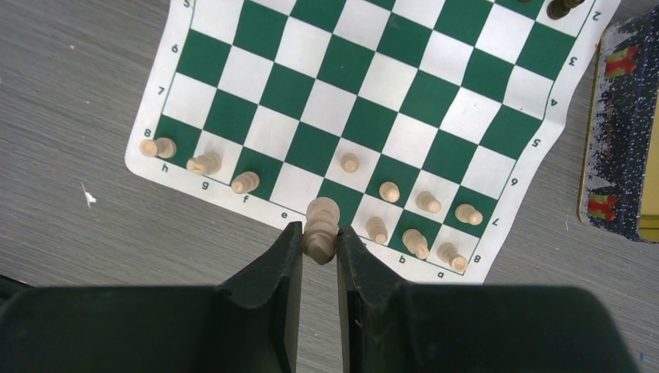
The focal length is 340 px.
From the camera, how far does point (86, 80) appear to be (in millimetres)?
279

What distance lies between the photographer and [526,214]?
11.56 inches

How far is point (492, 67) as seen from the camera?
10.82 inches

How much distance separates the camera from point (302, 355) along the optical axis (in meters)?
0.314

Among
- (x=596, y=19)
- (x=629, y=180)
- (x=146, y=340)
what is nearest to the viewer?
(x=146, y=340)

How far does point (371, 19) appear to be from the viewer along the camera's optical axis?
10.63 inches

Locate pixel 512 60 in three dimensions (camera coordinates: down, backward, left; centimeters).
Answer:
(-10.7, -27.4, -15.4)

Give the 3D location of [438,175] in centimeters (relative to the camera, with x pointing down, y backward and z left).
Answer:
(-1.3, -28.8, -9.7)

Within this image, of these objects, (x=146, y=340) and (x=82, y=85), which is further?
(x=82, y=85)

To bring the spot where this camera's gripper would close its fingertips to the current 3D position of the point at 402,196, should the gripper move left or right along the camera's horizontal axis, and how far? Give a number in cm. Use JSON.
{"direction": "right", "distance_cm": 6.9}

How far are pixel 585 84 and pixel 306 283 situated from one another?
293 millimetres

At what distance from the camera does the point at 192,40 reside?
27.3 cm

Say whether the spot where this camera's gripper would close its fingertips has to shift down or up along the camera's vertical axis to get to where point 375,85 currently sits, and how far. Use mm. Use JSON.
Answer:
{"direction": "up", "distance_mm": 105}

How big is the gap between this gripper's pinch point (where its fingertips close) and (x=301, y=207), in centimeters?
14.5

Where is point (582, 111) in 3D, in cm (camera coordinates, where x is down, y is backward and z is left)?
(-6.7, -28.2, -21.8)

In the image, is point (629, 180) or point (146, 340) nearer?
point (146, 340)

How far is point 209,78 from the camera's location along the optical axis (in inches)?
10.92

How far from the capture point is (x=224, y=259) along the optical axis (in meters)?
0.302

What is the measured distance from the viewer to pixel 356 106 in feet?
0.918

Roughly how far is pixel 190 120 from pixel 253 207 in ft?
0.297

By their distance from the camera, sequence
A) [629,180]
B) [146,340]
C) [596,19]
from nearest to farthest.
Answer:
1. [146,340]
2. [629,180]
3. [596,19]

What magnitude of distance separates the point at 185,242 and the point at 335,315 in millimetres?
151

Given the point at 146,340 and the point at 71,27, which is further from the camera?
the point at 71,27

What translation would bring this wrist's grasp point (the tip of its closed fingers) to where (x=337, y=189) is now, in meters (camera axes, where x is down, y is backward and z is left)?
(-0.019, -0.141, -0.013)

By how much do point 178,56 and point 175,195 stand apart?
0.383 ft

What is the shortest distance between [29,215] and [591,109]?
0.498m

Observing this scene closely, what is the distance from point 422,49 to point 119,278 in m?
0.333
